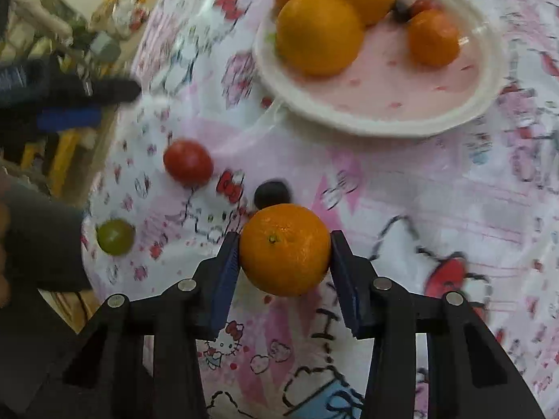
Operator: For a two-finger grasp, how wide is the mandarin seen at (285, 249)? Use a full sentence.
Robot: The mandarin seen at (285, 249) is roughly 4.1 centimetres across.
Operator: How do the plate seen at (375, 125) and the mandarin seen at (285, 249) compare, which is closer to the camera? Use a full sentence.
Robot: Comparing how far the plate seen at (375, 125) and the mandarin seen at (285, 249) are from the camera, the nearer is the mandarin.
